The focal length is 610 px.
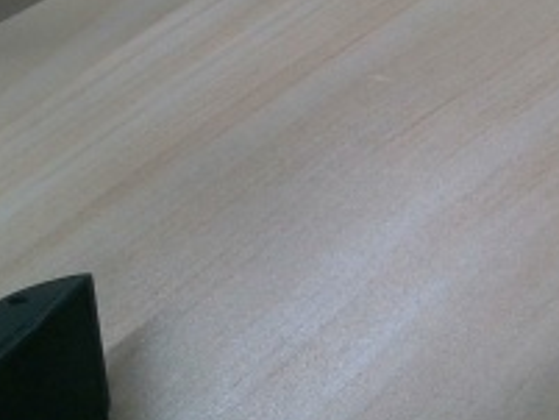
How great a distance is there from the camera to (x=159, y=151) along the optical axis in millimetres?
121

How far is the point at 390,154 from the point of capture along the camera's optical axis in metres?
0.116

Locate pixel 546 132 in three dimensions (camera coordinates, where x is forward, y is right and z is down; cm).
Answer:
(11.5, 5.2, -1.5)

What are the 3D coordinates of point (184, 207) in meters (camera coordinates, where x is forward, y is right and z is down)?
(0.113, -0.017, 0.000)

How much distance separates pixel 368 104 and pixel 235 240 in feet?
0.131

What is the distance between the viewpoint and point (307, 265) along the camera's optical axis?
0.341 ft

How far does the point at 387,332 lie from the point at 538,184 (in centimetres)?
4.1

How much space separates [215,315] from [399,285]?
31 mm

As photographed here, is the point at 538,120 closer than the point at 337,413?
No

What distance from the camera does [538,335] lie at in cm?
9.3

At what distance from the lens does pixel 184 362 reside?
97mm

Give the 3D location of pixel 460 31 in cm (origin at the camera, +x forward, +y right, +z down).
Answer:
(13.2, 4.0, -3.9)

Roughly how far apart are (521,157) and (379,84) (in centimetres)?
3.3

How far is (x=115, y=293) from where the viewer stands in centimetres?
10.5

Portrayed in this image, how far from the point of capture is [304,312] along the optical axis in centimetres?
9.9

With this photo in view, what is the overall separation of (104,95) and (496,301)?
0.292ft

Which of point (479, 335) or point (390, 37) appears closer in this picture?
point (479, 335)

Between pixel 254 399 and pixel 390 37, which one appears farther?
pixel 390 37

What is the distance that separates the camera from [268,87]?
12.8 cm

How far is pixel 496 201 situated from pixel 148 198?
6.4cm

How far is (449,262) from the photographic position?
0.101m
